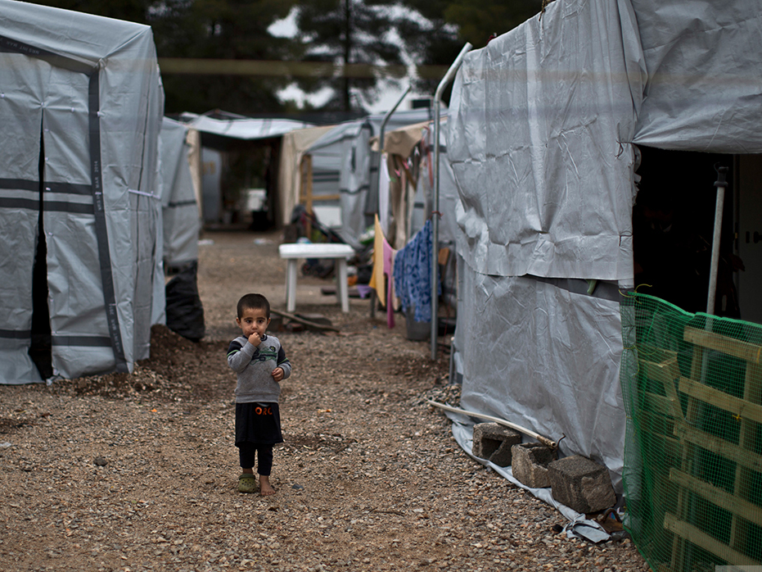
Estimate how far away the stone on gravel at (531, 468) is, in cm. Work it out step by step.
Opposite edges: (533, 444), (533, 488)
Real size ≈ 21.9 cm
Size in the image = 488 - 444 = 44 px
Focal length ≈ 830 px
Depth = focal length × real size / size in the image = 830 × 21.9 / 44 = 413.1 cm
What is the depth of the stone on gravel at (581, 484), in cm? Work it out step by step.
Opposite edges: (550, 485), (612, 486)
Real size ≈ 27.2 cm
Size in the image = √((612 - 550)² + (486 - 485)²) = 62 px
Depth = focal length × real size / size in the image = 830 × 27.2 / 62 = 364.1 cm
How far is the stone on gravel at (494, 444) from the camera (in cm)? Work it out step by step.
Opposite edges: (475, 424), (519, 443)
Real size ≈ 26.9 cm
Size in the image = √((519 - 475)² + (443 - 424)²) = 48 px
Depth = focal length × real size / size in the image = 830 × 26.9 / 48 = 465.1 cm
